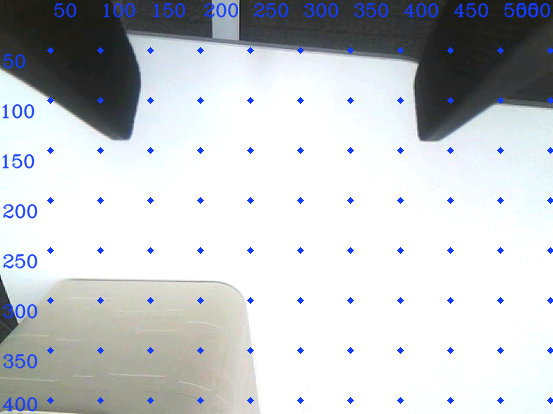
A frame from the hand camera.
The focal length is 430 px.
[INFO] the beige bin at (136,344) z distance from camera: 37.3 centimeters
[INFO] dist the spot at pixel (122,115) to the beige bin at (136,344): 30.4 centimeters
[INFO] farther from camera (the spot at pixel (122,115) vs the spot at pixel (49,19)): the spot at pixel (122,115)
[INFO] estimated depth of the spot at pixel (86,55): 9.4 centimeters
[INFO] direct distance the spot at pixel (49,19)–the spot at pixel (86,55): 1.4 centimeters
